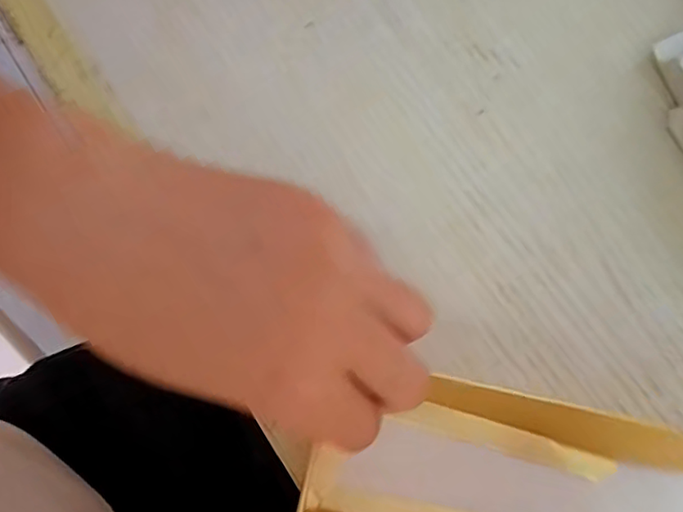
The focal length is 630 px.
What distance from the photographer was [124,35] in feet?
0.89

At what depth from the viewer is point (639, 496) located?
8.86 inches

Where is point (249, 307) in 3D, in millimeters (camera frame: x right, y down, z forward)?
(-24, 13, 160)

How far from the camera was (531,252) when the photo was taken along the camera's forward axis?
251 mm

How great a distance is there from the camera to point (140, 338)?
15.9 cm

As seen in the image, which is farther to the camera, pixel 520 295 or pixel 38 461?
pixel 38 461

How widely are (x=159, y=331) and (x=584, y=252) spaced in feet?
0.56

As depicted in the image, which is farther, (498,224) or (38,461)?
(38,461)

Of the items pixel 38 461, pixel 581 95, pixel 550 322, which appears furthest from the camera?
pixel 38 461

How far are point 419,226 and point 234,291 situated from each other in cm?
10.8

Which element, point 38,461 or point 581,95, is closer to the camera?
point 581,95

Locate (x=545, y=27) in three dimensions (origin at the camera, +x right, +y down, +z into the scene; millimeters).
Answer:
(89, -99, 280)

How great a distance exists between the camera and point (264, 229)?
0.541 ft

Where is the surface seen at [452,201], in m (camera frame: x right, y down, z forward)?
(0.045, -0.022, 0.254)

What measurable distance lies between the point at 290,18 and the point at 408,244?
0.11m

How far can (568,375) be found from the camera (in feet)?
0.79

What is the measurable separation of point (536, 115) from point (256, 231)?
156 mm

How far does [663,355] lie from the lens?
0.24 m

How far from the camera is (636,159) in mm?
262

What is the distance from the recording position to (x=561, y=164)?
0.26m

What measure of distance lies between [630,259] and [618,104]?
2.66 inches

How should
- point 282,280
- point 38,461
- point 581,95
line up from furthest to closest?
1. point 38,461
2. point 581,95
3. point 282,280

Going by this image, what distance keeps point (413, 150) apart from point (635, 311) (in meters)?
0.11
